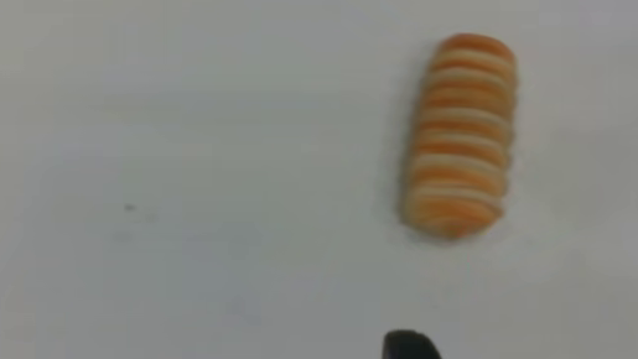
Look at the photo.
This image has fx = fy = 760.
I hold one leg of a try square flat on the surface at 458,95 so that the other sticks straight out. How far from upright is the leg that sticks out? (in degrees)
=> 17 deg
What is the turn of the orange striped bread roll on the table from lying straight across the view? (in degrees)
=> 78 deg
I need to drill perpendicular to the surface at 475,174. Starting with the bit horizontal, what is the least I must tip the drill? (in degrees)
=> 85 deg
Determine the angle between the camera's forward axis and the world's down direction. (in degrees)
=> 28 deg
